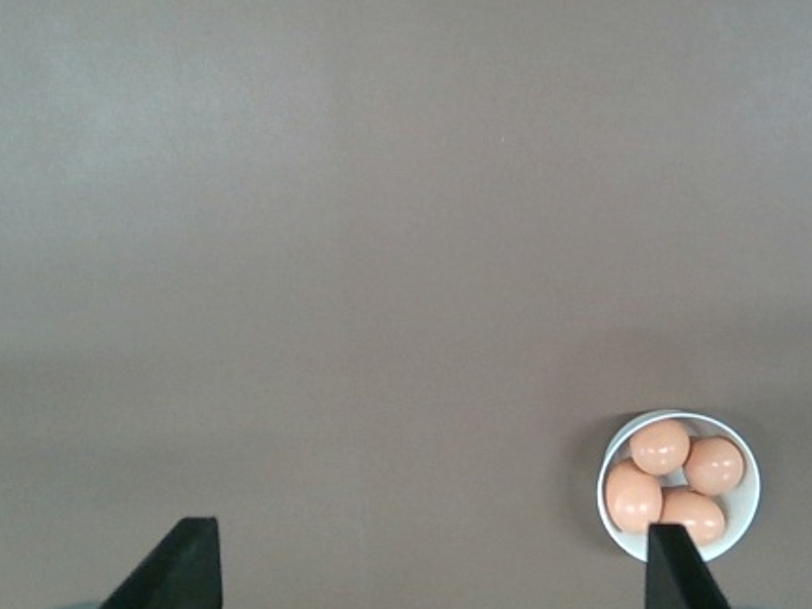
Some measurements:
1. What gripper opening do I need for the egg at 630,491? I need it in cm. Write numbers in words.
Four centimetres
